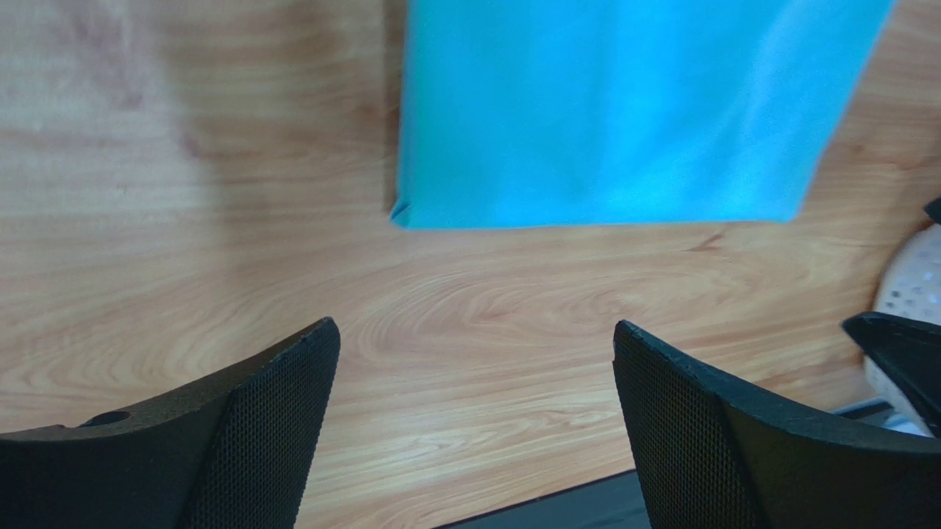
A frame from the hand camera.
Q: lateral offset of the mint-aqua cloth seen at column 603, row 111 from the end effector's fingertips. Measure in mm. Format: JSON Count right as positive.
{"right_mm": 47}
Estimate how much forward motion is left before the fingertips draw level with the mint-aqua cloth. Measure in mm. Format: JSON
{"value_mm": 78}
